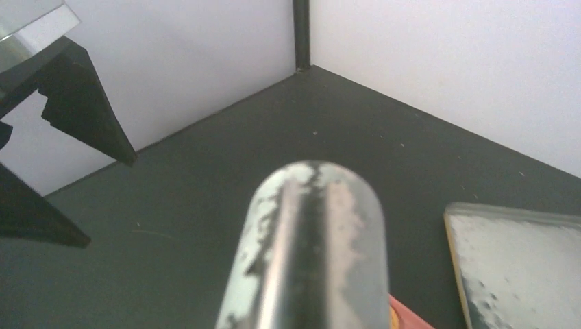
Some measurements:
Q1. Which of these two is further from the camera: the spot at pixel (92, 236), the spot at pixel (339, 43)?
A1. spot at pixel (339, 43)

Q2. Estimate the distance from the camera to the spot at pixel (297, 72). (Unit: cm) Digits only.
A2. 73.0

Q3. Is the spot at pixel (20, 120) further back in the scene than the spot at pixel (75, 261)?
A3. yes

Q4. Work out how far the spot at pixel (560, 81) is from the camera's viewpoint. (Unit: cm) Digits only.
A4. 40.6

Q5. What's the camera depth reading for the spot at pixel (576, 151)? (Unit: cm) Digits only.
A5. 43.3

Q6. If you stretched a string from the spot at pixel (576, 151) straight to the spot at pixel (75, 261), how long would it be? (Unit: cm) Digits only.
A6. 72.0

